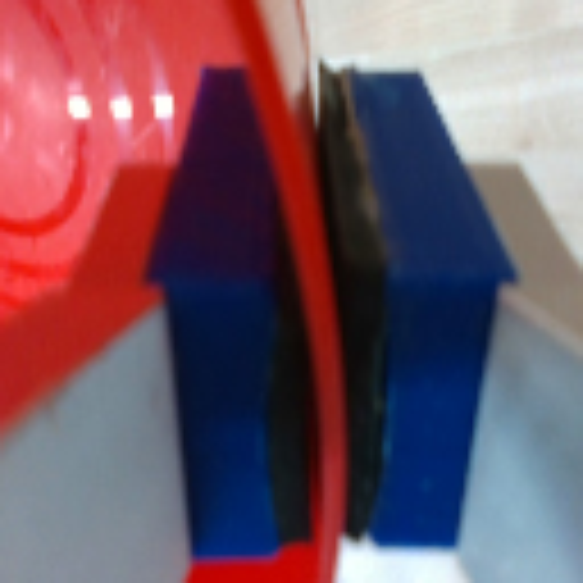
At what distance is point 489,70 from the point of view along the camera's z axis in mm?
221

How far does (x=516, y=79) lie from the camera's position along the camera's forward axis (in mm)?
222

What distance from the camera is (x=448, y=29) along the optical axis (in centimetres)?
21.7

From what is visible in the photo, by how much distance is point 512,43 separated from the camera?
216 mm

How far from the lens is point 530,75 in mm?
221

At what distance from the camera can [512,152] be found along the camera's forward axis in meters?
0.24

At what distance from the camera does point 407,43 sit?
0.22 m

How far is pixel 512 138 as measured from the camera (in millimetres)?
233

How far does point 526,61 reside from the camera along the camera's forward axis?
0.718 ft
